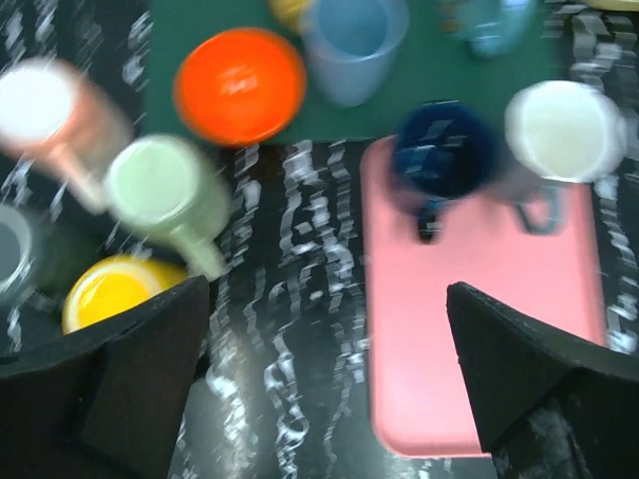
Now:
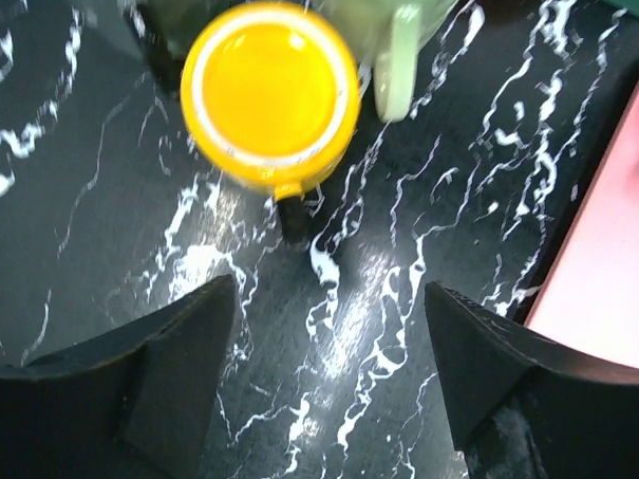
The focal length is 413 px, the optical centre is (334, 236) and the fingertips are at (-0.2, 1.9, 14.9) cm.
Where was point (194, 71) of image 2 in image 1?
[71, 309]
